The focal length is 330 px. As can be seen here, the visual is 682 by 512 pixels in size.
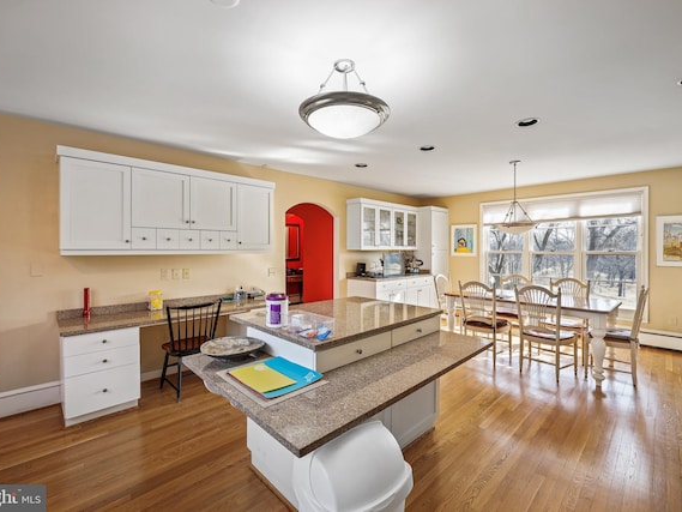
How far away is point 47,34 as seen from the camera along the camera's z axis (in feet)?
5.64

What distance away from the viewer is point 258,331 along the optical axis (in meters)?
2.08

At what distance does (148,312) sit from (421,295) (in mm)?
4339

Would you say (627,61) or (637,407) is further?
(637,407)

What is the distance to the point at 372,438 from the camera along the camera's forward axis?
4.57ft

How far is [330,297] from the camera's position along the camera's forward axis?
5.52 m

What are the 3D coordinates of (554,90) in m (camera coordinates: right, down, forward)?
(1.46, -1.13, 2.25)

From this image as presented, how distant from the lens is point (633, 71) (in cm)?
201

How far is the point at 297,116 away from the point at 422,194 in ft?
14.2

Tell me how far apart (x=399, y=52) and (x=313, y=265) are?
14.3 feet

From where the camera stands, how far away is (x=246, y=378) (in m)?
1.58

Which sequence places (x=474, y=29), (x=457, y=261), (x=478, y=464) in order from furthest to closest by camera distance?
(x=457, y=261) → (x=478, y=464) → (x=474, y=29)

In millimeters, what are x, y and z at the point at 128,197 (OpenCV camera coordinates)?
(-1888, -523, 3003)

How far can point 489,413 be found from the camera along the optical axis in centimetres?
281

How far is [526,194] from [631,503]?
4.67 m

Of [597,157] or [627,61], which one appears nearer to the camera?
[627,61]

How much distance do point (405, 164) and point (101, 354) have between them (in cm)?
370

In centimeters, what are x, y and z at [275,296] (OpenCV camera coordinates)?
(-40, 25, 204)

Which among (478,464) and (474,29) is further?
(478,464)

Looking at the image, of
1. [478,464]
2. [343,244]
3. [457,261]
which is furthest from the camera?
[457,261]

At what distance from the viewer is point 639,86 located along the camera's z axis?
219 cm

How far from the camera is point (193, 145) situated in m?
3.47

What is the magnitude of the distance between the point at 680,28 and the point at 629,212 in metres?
3.89
